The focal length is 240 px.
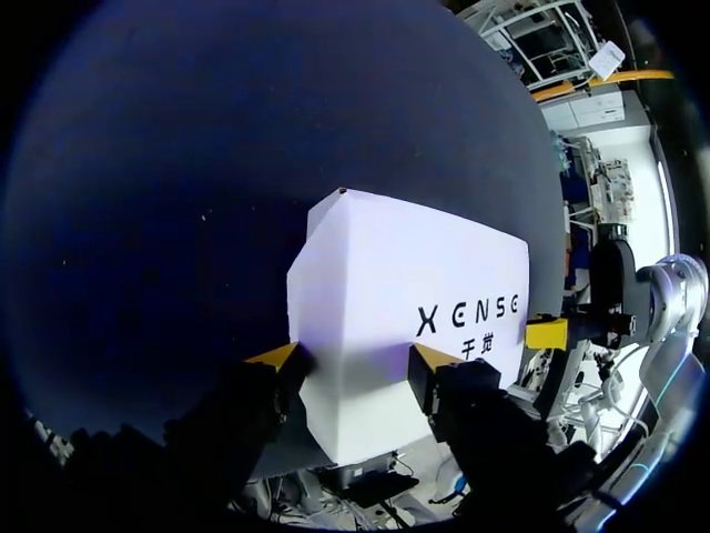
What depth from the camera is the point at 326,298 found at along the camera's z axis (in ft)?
0.326

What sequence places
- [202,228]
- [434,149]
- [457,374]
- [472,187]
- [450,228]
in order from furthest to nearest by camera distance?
[472,187], [434,149], [450,228], [202,228], [457,374]

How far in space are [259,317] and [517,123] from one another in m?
0.464

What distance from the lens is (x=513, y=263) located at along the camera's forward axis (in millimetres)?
169

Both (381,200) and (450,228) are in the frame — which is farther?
(450,228)

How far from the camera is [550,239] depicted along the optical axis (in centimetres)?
34.4

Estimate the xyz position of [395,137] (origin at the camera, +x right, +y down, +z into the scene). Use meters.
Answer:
(0.028, -0.090, 0.152)

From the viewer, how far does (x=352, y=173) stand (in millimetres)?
136

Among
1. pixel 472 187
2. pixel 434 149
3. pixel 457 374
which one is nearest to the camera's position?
pixel 457 374

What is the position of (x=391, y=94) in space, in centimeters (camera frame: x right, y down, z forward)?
(2.7, -13.2, 15.1)

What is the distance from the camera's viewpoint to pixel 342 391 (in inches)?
3.72

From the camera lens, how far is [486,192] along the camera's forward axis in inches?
8.26

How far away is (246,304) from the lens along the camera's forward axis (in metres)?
0.109

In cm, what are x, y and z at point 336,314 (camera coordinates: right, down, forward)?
(-0.8, 2.3, 9.6)

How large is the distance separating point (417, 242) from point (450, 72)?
245mm

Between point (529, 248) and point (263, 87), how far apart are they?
1.186 ft

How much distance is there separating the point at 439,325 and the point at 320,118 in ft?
0.469

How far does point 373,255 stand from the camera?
0.101m

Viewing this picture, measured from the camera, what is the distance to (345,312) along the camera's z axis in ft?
0.312

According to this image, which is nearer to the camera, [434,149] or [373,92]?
[373,92]

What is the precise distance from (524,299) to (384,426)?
0.577 feet

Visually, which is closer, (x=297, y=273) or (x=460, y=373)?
(x=460, y=373)

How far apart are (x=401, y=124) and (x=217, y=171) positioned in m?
0.132
